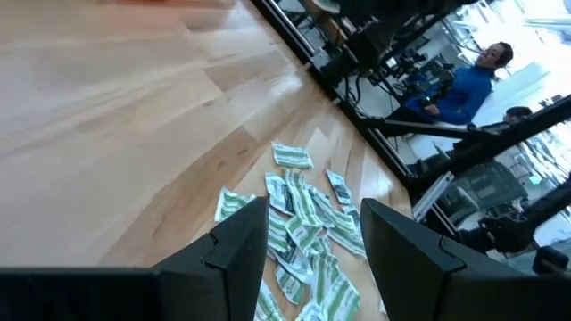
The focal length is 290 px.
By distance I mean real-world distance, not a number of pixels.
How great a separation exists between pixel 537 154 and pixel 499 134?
4.147 metres

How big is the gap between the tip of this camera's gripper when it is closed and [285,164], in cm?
26.4

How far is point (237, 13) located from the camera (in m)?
0.553

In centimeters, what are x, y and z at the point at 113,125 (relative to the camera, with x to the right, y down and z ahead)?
(-13.4, -2.9, 22.2)

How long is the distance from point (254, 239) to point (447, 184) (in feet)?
2.492

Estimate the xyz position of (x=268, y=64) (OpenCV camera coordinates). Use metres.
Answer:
(-0.035, -0.179, 0.527)

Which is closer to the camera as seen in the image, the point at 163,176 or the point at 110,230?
the point at 110,230

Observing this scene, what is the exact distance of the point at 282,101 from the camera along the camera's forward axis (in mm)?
485

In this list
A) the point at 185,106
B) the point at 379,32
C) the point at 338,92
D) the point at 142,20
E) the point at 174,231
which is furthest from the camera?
the point at 338,92

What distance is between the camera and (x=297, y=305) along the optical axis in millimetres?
257

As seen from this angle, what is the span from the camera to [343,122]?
678 millimetres

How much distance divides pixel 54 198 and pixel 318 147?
37.7cm

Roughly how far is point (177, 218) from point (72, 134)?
91 millimetres

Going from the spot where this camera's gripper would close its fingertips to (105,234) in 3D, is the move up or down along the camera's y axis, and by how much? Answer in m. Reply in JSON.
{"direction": "down", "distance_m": 0.025}

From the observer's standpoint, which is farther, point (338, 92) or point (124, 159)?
point (338, 92)

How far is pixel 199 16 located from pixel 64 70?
0.263 meters

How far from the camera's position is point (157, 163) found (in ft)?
0.764

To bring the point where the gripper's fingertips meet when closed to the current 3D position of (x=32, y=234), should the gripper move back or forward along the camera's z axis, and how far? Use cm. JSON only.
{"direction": "forward", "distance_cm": 4.1}

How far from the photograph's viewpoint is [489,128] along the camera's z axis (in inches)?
25.86

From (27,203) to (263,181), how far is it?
0.204 metres

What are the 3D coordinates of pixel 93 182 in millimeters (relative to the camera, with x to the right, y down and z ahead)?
(-127, 13, 188)

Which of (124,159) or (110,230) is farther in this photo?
(124,159)

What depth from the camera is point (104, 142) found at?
0.209 meters

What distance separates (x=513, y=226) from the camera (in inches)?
29.94

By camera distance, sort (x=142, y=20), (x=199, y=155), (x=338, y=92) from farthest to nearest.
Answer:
1. (x=338, y=92)
2. (x=142, y=20)
3. (x=199, y=155)

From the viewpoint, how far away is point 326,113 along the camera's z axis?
62.0 centimetres

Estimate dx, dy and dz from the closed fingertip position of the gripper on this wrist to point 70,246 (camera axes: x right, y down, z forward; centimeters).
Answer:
(-13.1, 2.8, 5.0)
